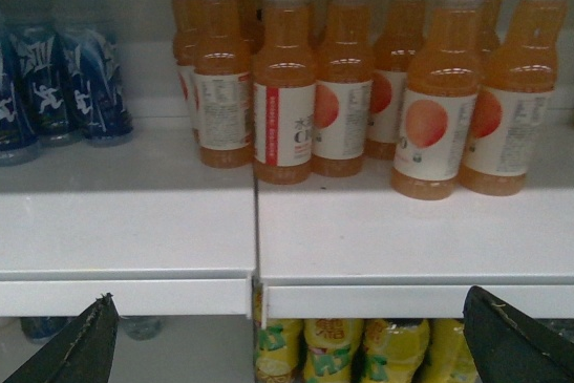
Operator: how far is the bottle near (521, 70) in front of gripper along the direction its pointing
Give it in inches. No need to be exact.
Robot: 12 in
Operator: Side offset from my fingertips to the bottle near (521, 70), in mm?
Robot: 235 mm to the right
